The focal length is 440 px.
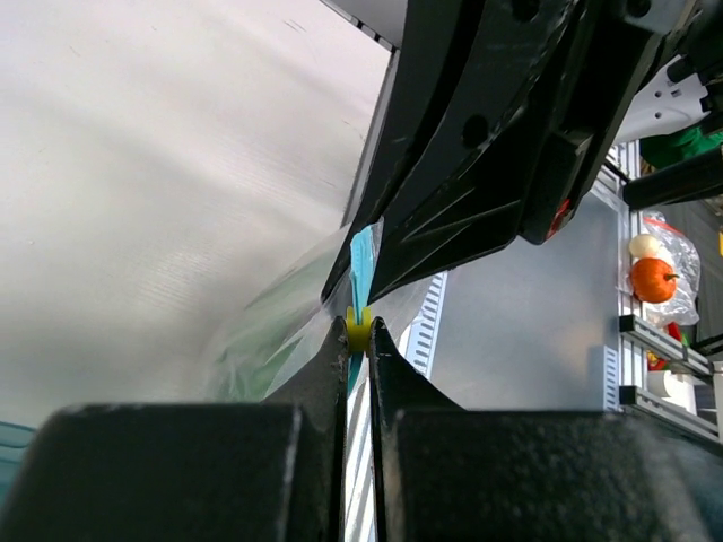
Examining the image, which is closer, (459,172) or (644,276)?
(459,172)

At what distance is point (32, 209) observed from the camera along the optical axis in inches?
13.58

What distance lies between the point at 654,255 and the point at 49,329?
90.4 centimetres

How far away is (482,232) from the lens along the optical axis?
0.569 ft

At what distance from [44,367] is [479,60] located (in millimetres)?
363

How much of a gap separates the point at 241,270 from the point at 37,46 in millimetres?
255

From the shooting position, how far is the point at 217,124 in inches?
17.63

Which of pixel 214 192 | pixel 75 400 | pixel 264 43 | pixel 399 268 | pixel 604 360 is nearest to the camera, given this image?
pixel 399 268

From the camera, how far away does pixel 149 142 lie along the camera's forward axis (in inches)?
15.99

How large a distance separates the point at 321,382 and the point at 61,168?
0.380 meters

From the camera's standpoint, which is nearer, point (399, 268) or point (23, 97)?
point (399, 268)

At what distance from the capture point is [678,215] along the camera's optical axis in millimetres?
2918

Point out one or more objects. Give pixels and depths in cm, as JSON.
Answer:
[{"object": "blue-teal zipper", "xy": [362, 263], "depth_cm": 13.9}]

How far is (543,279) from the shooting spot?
0.668 meters

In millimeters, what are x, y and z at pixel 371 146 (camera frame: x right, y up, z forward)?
(7, 161, 554)

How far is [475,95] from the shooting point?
12.5 cm

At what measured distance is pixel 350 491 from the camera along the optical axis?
0.234 feet

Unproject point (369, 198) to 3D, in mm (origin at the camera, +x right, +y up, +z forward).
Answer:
(2, 26, 151)
